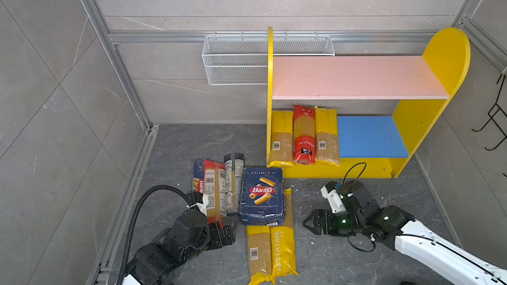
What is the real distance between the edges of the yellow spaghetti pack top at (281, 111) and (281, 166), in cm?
24.8
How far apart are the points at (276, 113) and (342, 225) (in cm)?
50.1
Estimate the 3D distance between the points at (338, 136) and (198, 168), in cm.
53.8
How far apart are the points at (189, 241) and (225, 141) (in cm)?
64.8
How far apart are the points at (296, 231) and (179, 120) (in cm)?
73.6
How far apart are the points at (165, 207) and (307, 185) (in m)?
0.527
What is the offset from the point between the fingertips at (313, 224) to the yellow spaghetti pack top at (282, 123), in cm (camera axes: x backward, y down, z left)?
-19.9, -31.9, 7.8
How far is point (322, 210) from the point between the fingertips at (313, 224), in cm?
10.6
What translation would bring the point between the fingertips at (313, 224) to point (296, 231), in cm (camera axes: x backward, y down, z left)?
-11.1, 5.5, 3.6
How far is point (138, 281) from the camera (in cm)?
48.8
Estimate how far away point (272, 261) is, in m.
0.821
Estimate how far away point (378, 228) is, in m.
0.568
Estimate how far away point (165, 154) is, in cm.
112.5
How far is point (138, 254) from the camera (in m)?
0.520
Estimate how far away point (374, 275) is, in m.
0.821
